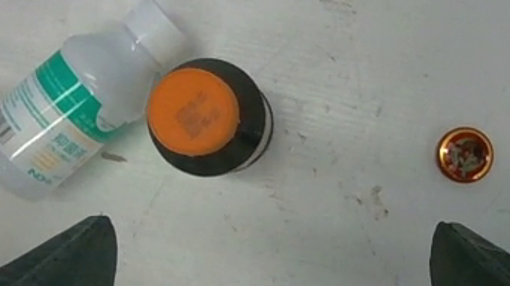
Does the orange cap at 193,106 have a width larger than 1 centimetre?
yes
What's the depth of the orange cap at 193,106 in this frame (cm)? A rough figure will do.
approx. 21 centimetres
